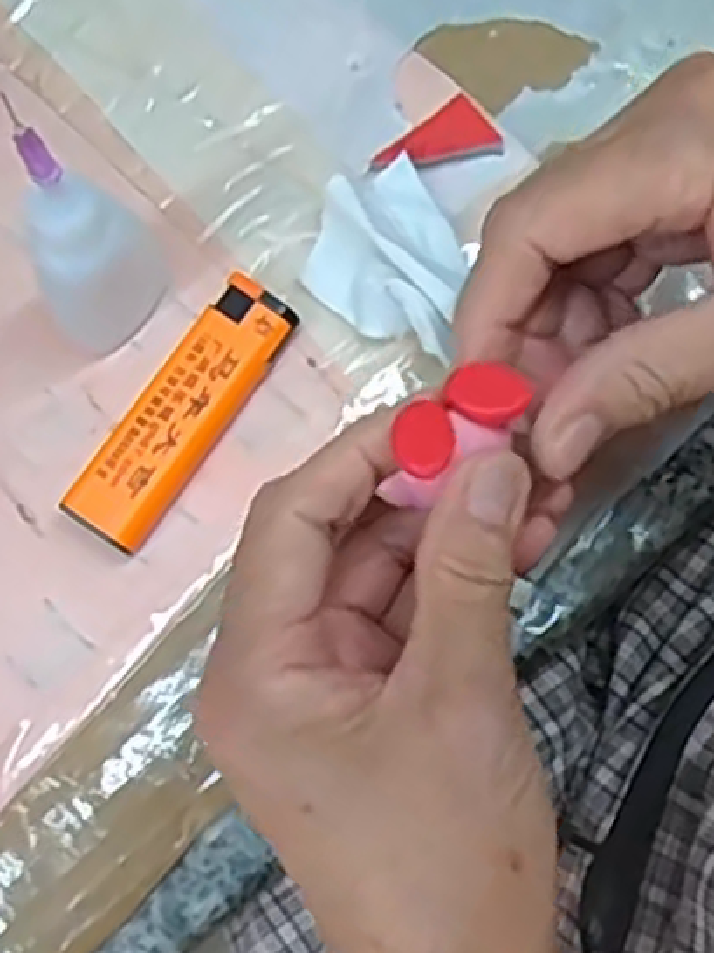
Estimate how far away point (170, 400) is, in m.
0.300
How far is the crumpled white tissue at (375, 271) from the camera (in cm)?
31.4
